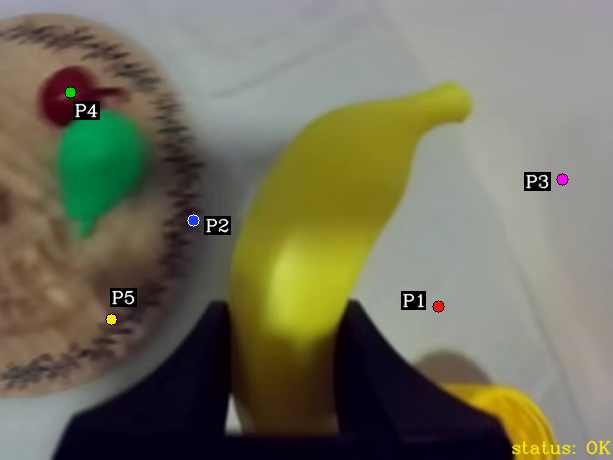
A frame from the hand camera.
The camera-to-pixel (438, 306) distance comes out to 428 millimeters.
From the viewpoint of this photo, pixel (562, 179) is 400 millimeters away.
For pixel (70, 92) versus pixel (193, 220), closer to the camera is pixel (70, 92).
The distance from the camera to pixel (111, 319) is 328 millimeters.
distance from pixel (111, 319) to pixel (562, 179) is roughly 408 millimeters
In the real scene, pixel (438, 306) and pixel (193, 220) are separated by 235 millimeters, point to point.
